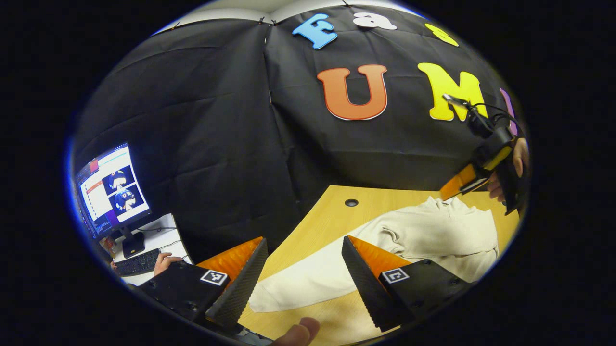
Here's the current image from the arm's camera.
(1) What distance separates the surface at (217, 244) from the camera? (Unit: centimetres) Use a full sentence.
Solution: The surface at (217, 244) lies at roughly 74.0 centimetres from the camera.
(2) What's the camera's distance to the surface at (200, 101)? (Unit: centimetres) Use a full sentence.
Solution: The surface at (200, 101) is at a depth of 52.2 centimetres.
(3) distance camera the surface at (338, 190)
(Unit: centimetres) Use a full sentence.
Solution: The surface at (338, 190) appears at a camera distance of 71.7 centimetres.
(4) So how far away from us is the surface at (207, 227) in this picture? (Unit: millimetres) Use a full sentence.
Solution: The depth of the surface at (207, 227) is 687 millimetres.
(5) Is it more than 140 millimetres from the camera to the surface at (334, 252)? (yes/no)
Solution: Yes
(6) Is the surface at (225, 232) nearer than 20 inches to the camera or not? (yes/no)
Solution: No
